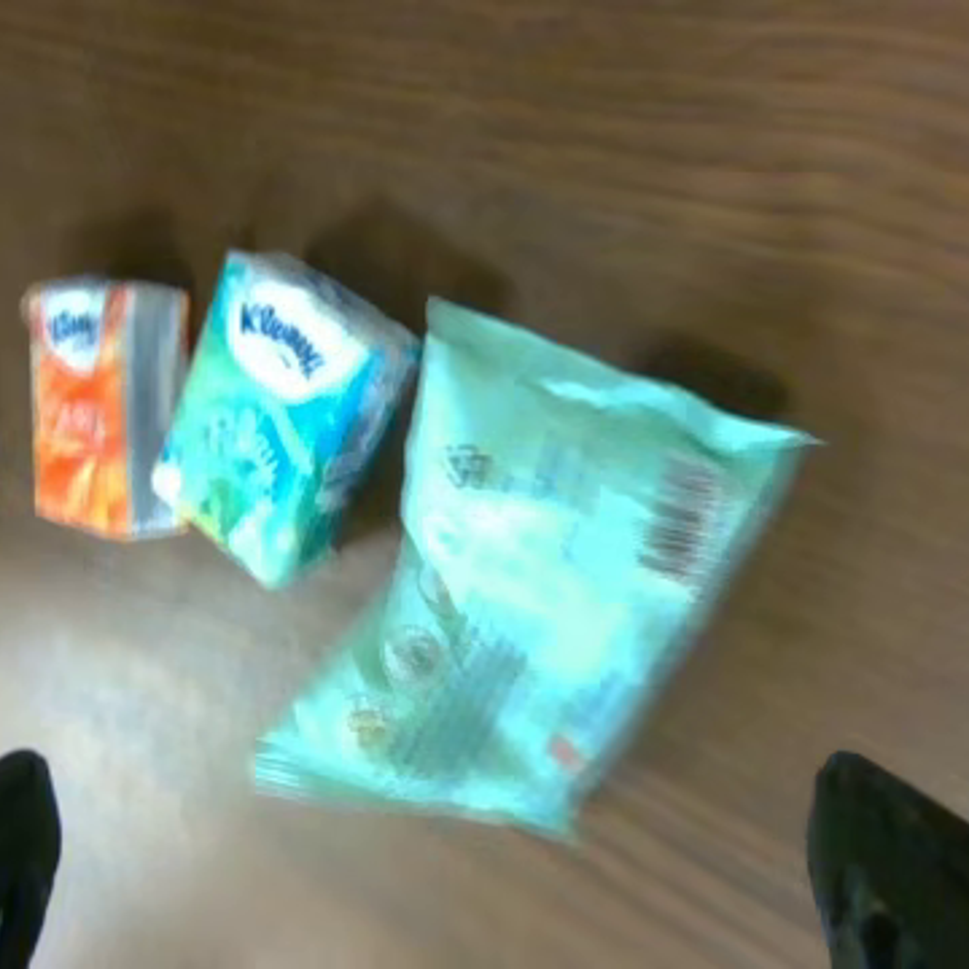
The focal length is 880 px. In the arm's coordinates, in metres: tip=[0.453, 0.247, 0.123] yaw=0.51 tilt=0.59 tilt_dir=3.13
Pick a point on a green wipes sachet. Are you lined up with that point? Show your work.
Green wipes sachet: at (593, 488)
Where the gripper would land: (655, 597)
Gap right in the image ≈ -0.011 m
Gap up in the image ≈ 0.022 m
Image right, in the arm's axes = (cos(yaw), sin(yaw)) = (cos(0.51), sin(0.51)) = (0.873, 0.488)
Image up, in the arm's axes = (-sin(yaw), cos(yaw)) = (-0.488, 0.873)
Move = gap right × image right + gap up × image up = -0.011 × (0.873, 0.488) + 0.022 × (-0.488, 0.873) = (-0.020, 0.014) m
Goal = tip + move = (0.453, 0.247) + (-0.020, 0.014) = (0.433, 0.261) m
Length of the move = √((-0.020)² + 0.014²) = 0.024 m
Lined up (within 0.02 m)? 0.024 ≥ 0.02, so no
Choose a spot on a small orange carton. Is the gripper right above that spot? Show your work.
Small orange carton: at (109, 327)
Where the gripper would land: (655, 597)
Gap right in the image ≈ -0.163 m
Gap up in the image ≈ 0.055 m
Image right, in the arm's axes = (cos(yaw), sin(yaw)) = (cos(0.51), sin(0.51)) = (0.873, 0.488)
Image up, in the arm's axes = (-sin(yaw), cos(yaw)) = (-0.488, 0.873)
Move = gap right × image right + gap up × image up = -0.163 × (0.873, 0.488) + 0.055 × (-0.488, 0.873) = (-0.169, -0.032) m
Goal = tip + move = (0.453, 0.247) + (-0.169, -0.032) = (0.284, 0.215) m
Length of the move = √((-0.169)² + (-0.032)²) = 0.172 m
Lined up (within 0.02 m)? 0.172 ≥ 0.02, so no
